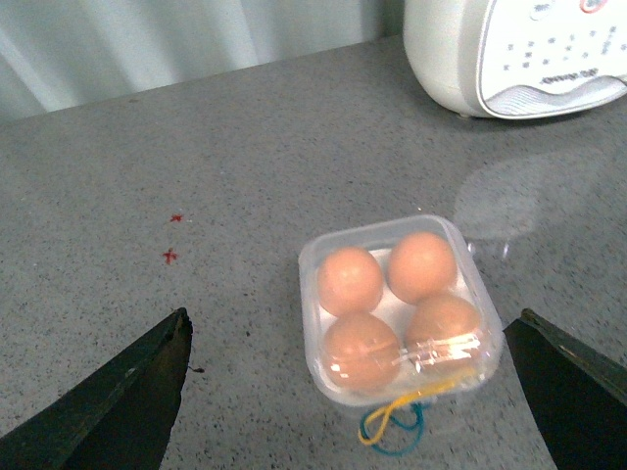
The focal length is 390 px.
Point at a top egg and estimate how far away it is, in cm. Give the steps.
Pixel: (351, 281)
Edges: (345, 247), (354, 314)
Span in pixels = √((354 − 345)² + (314 − 247)²) = 68 px
Real span ≈ 4.0 cm
Distance = focal length × real span / span in pixels = 390 × 4.0 / 68 = 22.9 cm
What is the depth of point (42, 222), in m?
0.400
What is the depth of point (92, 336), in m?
0.296
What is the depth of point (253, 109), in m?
0.480
